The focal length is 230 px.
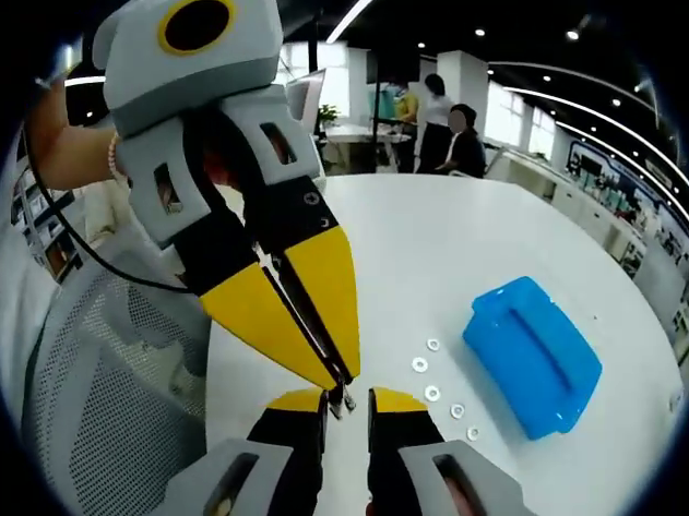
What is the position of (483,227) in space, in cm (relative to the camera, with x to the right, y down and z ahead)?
(29.8, -7.1, 43.2)

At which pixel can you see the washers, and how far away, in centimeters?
(432, 393), 17.2 centimeters

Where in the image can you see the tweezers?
(300, 313)

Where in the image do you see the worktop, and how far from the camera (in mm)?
(430, 238), 384 mm

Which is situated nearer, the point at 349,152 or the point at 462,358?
the point at 462,358

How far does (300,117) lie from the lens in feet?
2.118

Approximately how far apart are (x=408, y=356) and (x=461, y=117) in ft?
6.263

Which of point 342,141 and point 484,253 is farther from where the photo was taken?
point 342,141

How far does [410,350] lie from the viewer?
0.693 feet

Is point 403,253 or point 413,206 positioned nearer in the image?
point 403,253

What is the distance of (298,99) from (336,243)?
80.8 centimetres

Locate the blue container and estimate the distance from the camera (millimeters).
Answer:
(534,358), 182 millimeters

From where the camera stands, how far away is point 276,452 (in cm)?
4.6

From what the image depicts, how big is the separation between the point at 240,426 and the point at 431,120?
276.2 centimetres

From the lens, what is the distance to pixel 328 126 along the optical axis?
8.369 ft

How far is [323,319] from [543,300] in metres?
0.278

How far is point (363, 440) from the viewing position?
5.57 inches

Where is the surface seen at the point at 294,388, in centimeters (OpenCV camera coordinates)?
(-4.5, 11.6, 17.8)

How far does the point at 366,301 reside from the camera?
0.872ft

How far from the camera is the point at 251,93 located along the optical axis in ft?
0.224

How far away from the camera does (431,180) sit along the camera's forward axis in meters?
0.669
